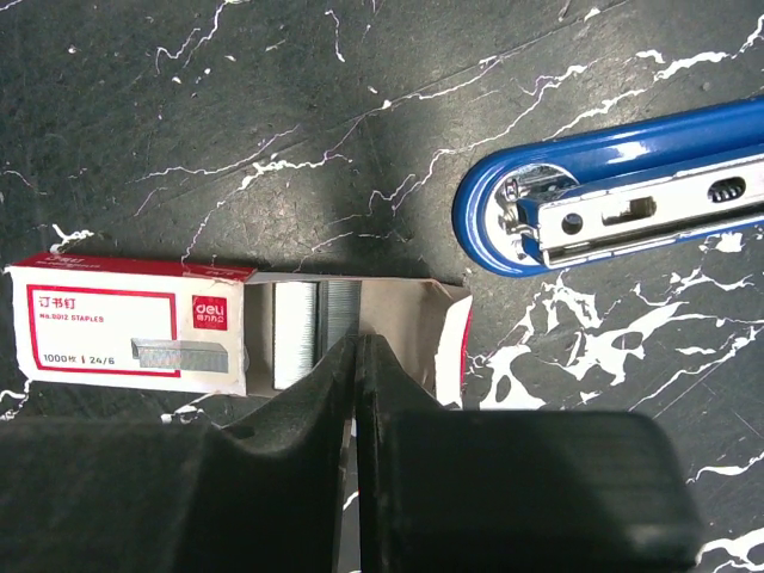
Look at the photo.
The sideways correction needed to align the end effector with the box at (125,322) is 6.6 cm left.
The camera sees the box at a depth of 13.5 cm.
